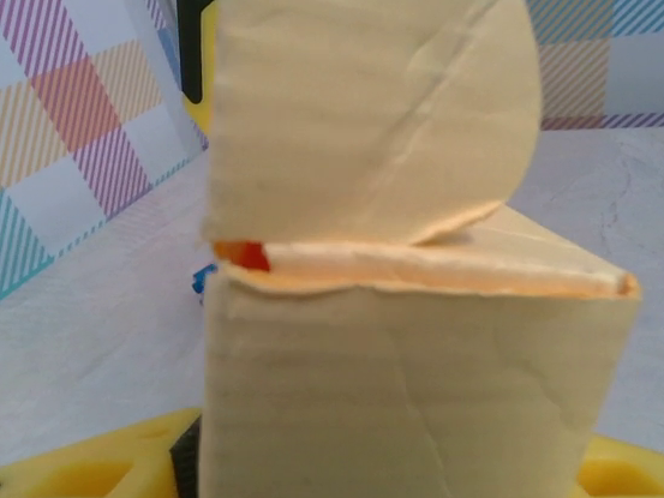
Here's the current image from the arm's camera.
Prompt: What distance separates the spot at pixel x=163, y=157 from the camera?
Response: 27.3 inches

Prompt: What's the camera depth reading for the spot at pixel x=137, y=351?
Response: 14.0 inches

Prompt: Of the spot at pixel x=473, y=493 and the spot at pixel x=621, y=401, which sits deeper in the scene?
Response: The spot at pixel x=621, y=401

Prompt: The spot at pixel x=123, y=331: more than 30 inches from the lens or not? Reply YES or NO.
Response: NO

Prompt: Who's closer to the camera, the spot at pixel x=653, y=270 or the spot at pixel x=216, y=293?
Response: The spot at pixel x=216, y=293

